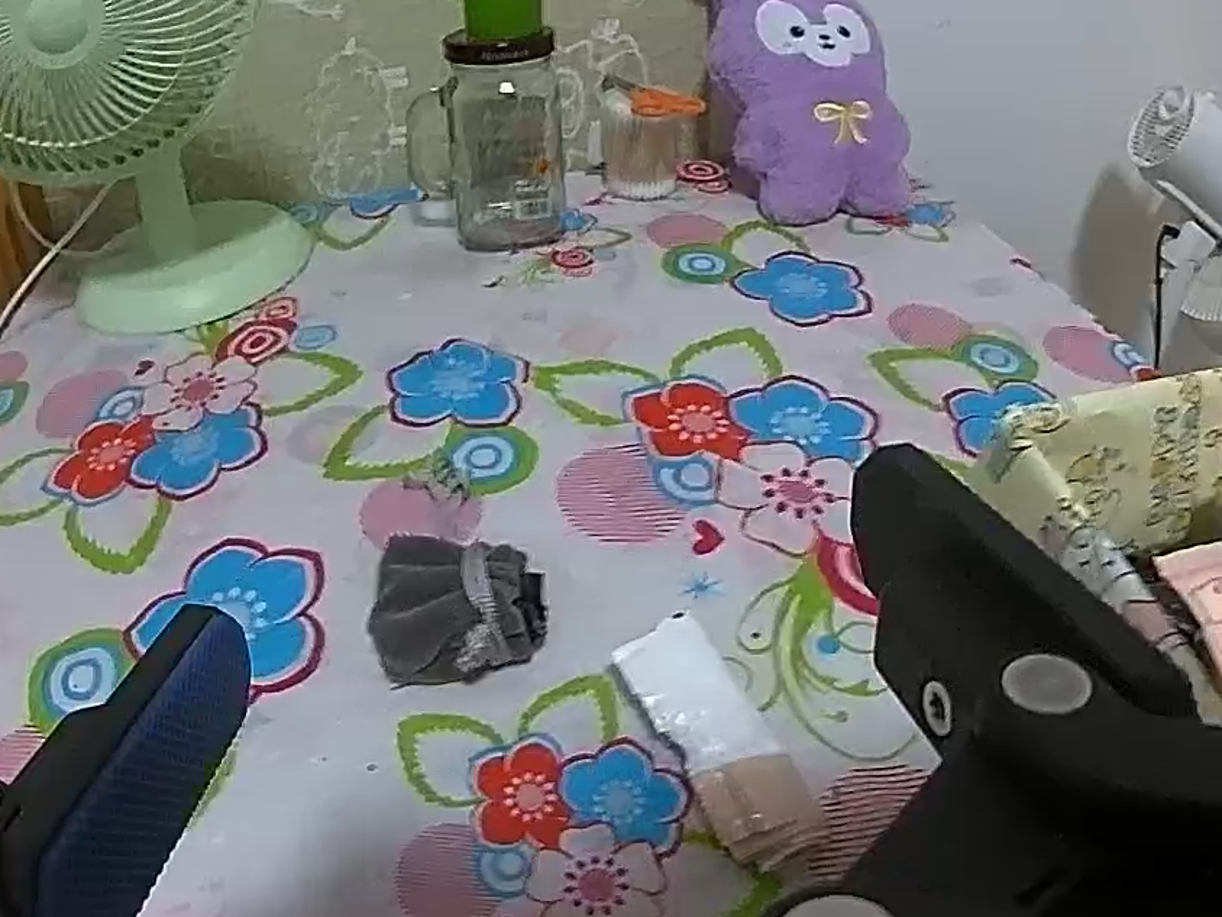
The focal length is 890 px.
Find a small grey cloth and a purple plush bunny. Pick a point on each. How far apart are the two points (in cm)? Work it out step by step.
Small grey cloth: at (456, 613), depth ≈ 28.5 cm
Purple plush bunny: at (795, 51), depth ≈ 60.3 cm
Offset in the image plane ≈ 35.7 cm
Depth offset = 60.3 − 28.5 = 31.8 cm
Distance = √(offset in the image plane² + depth offset²) = √(35.7² + 31.8²) = 47.8 cm
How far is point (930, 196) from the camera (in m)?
0.670
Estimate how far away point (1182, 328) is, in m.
0.854
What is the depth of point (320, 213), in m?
0.657
